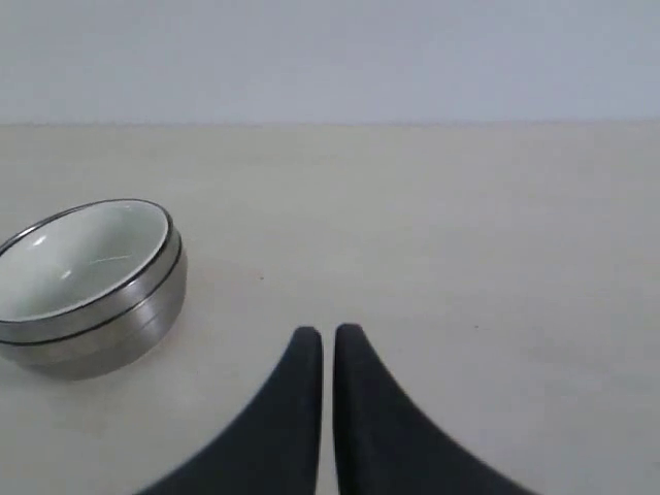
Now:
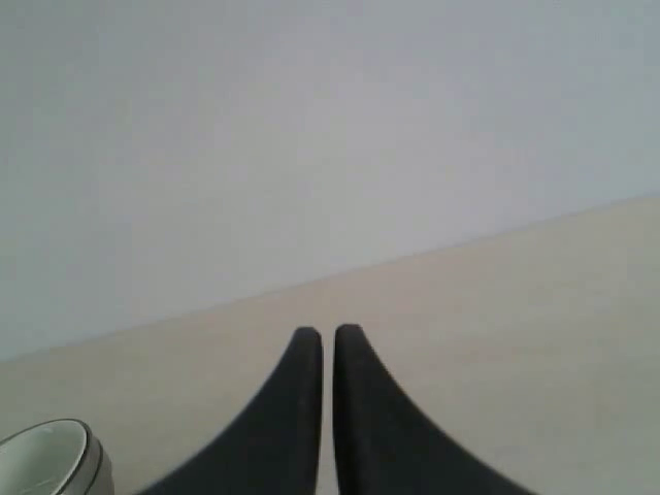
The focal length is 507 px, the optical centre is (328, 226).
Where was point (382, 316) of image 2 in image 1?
[499, 185]
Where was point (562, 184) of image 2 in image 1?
out of view
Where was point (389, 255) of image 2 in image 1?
[523, 117]
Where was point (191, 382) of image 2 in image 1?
[274, 197]
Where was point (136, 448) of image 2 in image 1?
[211, 247]
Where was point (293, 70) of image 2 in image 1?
out of view
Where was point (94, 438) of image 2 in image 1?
[175, 230]
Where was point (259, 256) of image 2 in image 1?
[371, 80]
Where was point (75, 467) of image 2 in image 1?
[153, 256]
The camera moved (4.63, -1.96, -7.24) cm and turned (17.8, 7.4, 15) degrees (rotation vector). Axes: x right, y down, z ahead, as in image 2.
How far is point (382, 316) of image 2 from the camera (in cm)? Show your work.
Match in image 1: (499, 185)
Lens distortion: small
Without the rotation = (499, 185) rotated by (-17.8, -7.4, -15) degrees = (435, 308)
Shift in x = 435 - 382 = 53 px
Pixels from centre = 435 - 328 = 107 px
Depth = (focal length × move right - pixels from centre × move ahead) / shift = (507 × 4.63 - 107 × (-7.24)) / 53 = (2347.41 - (-774.68)) / 53 = 3122.09 / 53 = 58.9 cm
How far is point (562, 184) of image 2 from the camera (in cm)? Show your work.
Match in image 1: out of view, so can't triangulate
Depth by eye ≈ 65.9 cm
